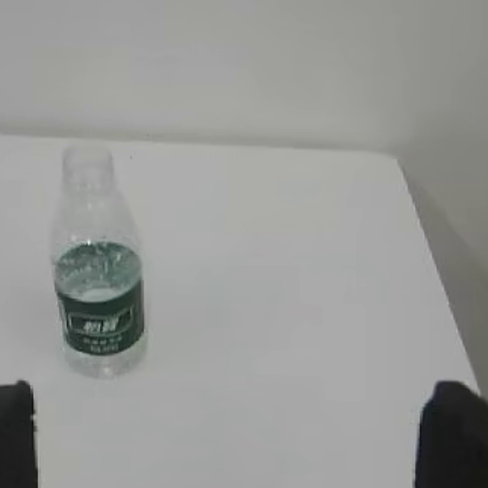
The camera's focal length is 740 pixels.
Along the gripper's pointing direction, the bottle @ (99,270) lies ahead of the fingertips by 32.4 centimetres.
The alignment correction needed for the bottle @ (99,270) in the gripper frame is 7.3 centimetres left and 13.1 centimetres down.
